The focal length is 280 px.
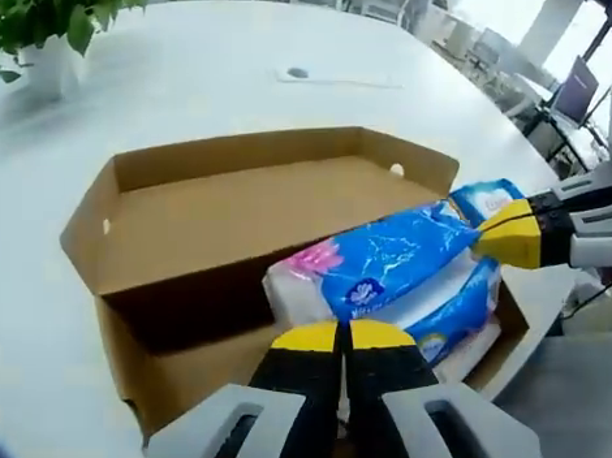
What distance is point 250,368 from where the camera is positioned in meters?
0.205

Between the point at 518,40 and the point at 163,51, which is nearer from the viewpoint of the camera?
the point at 163,51

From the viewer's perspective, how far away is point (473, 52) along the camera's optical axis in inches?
120.39

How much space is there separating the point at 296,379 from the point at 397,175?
0.853 feet

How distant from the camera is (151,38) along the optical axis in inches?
17.63

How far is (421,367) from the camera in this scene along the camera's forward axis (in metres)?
0.072

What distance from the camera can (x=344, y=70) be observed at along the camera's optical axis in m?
0.513

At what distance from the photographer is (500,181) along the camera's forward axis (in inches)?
14.49

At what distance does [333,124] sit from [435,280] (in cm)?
32.6

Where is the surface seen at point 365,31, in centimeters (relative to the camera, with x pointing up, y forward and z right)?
(65.7, 73.0, 17.9)

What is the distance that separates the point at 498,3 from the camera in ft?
8.058

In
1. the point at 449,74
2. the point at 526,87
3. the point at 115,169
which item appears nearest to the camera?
the point at 115,169

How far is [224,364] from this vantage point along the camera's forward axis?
7.94 inches

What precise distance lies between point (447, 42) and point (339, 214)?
193.53 inches

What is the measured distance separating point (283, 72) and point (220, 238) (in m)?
0.401

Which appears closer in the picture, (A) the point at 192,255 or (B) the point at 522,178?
(A) the point at 192,255

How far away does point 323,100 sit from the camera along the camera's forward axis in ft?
1.396

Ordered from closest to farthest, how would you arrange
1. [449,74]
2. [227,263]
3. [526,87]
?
[227,263]
[449,74]
[526,87]

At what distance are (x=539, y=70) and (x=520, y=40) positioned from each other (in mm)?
668

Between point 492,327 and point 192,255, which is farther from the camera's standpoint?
point 492,327

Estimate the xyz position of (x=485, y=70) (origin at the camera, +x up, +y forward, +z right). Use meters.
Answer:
(2.380, 3.005, 2.684)

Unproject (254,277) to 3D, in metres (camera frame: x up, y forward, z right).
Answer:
(-0.033, 0.184, -0.035)

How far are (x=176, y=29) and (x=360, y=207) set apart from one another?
2.136 ft
